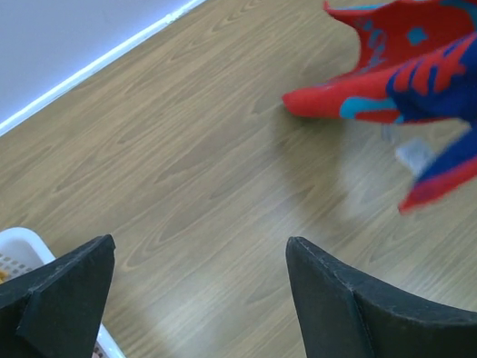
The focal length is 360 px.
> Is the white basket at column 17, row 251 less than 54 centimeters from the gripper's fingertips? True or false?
True
